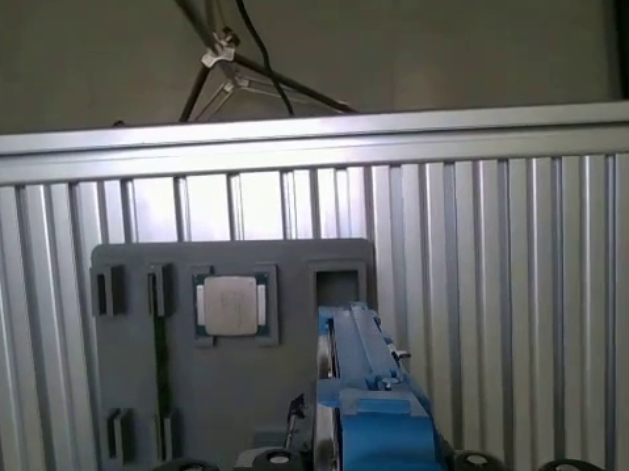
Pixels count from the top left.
(1) Find the depth of the spot at pixel column 264, row 268.
(a) 659 millimetres
(b) 374 millimetres
(c) 1162 millimetres
Solution: (b)
(2) What's the camera's distance to the spot at pixel column 317, row 284?
(a) 1573 millimetres
(b) 376 millimetres
(c) 184 millimetres
(d) 769 millimetres
Solution: (b)
(3) Tell me how far into the scene the spot at pixel column 557, row 377 sits, measured from the camera.
(a) 195 millimetres
(b) 97 millimetres
(c) 391 millimetres
Solution: (c)
(4) What's the z-distance of the spot at pixel column 549, row 438 from the camera?
(a) 570 millimetres
(b) 839 millimetres
(c) 1234 millimetres
(d) 387 millimetres
Solution: (d)
(5) How far away from the viewer does the spot at pixel column 192, row 415 sit?
(a) 183 millimetres
(b) 380 millimetres
Solution: (b)
